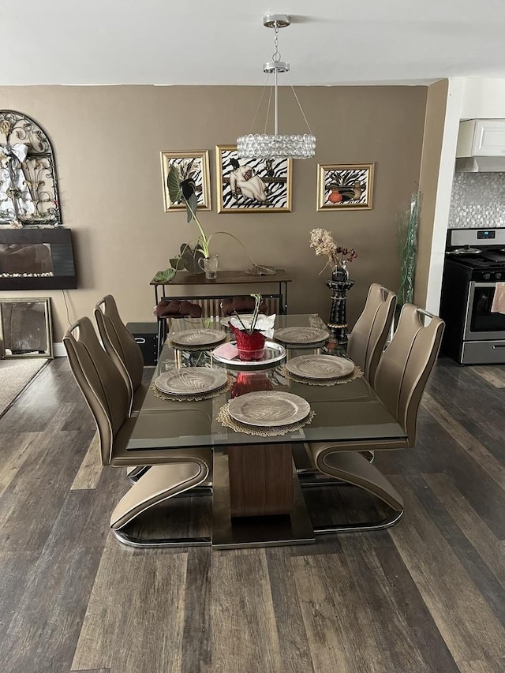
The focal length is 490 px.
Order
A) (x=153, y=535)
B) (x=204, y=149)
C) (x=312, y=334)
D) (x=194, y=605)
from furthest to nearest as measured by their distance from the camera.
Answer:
(x=204, y=149) → (x=312, y=334) → (x=153, y=535) → (x=194, y=605)

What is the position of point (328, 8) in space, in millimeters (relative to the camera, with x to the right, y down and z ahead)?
(369, -1590, 2396)

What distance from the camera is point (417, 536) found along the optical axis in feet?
7.48

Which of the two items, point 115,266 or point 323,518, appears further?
point 115,266

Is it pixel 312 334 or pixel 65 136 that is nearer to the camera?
pixel 312 334

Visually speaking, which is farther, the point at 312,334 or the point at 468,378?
the point at 468,378

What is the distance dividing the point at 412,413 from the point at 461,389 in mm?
1910

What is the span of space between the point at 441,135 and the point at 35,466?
13.0 ft

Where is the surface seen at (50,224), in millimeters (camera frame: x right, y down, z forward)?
(-1822, -1009, 4453)

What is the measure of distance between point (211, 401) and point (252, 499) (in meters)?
0.61

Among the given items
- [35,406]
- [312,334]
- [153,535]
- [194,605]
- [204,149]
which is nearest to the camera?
[194,605]

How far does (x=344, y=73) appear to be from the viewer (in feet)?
12.7

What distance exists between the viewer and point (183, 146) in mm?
4363

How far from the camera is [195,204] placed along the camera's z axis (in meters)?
4.30

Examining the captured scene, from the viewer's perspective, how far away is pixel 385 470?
9.25 ft

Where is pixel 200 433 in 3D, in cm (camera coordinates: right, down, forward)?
(-19, 36, 181)

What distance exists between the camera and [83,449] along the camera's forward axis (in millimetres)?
3078

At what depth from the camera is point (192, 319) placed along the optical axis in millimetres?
3352

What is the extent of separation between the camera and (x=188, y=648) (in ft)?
5.74

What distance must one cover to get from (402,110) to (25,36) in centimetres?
308

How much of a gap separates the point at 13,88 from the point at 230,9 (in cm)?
260

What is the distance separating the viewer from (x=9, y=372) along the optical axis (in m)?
4.35

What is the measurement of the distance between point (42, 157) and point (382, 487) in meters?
3.86
